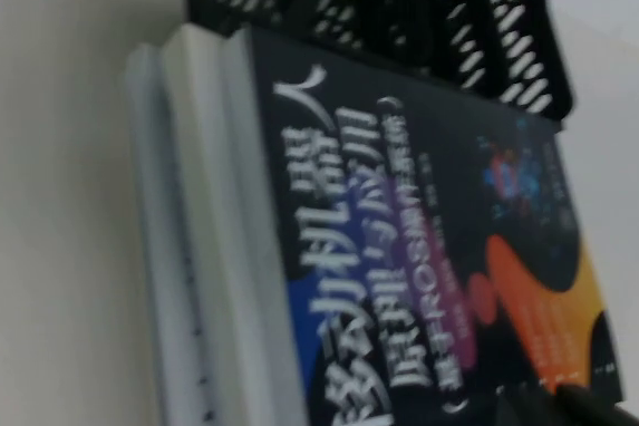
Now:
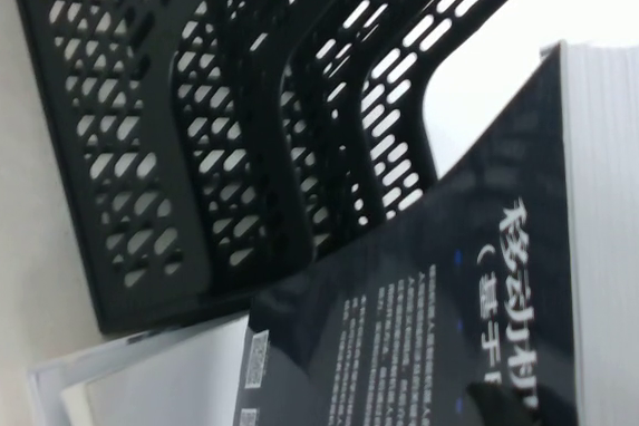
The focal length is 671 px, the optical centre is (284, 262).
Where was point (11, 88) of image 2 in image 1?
out of view
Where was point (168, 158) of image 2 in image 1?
out of view
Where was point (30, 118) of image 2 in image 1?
out of view
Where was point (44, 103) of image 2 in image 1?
out of view
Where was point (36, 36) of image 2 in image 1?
out of view
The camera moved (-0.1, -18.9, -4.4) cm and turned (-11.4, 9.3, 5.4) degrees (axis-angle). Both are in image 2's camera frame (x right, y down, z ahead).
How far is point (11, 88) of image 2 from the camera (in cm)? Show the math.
Same point in image 1: out of view, so can't triangulate
Depth ≈ 41.4 cm
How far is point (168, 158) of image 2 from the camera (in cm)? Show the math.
Same point in image 1: out of view, so can't triangulate
Depth ≈ 34.9 cm
